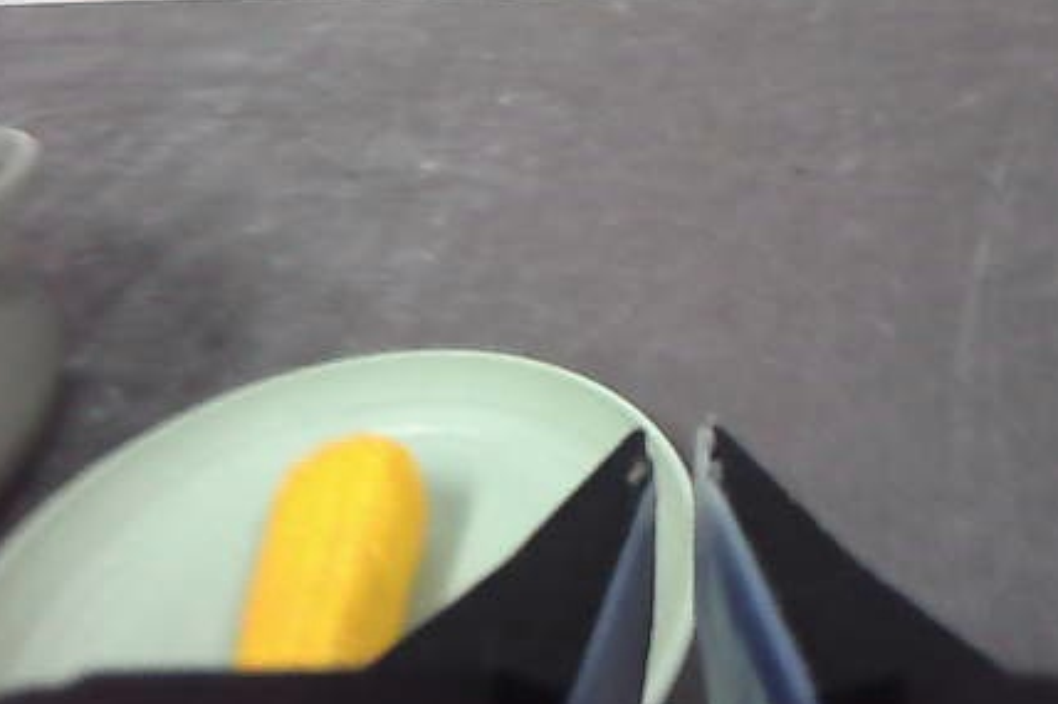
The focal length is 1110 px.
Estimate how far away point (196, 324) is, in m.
0.47
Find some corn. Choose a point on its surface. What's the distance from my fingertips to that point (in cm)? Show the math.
Where the fingertips would meet: pixel (676, 456), depth ≈ 13.4 cm
Corn: pixel (347, 527), depth ≈ 29.8 cm
Ahead = object depth - fingertip depth = 29.8 - 13.4 = 16.4 cm
Right of the fingertips ≈ -8.8 cm
Down from the fingertips ≈ 5.1 cm
Total distance = √(ahead² + right² + down²) = √(16.4² + (-8.8)² + 5.1²) = 19.3 cm
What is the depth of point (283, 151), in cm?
60.8
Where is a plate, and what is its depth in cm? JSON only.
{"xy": [122, 576], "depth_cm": 33.5}
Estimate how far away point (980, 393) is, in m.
0.39
